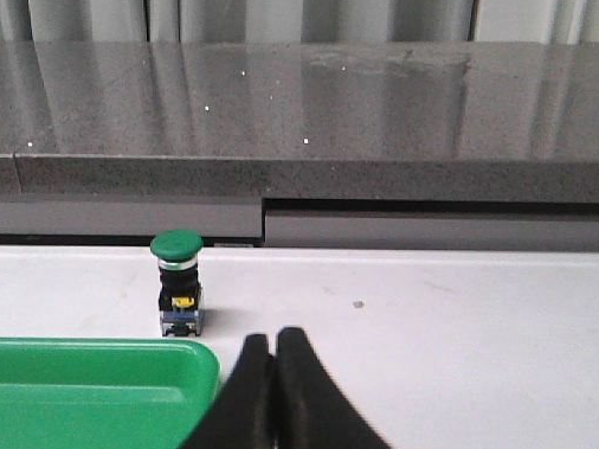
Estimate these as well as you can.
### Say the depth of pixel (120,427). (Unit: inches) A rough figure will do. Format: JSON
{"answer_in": 14}

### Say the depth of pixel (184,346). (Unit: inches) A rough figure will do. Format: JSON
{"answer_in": 16}

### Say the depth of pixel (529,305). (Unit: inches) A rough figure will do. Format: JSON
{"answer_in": 20}

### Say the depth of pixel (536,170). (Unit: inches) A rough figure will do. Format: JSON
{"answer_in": 21}

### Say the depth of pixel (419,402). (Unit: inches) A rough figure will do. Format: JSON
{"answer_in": 16}

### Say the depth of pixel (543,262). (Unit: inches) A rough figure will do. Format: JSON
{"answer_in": 22}

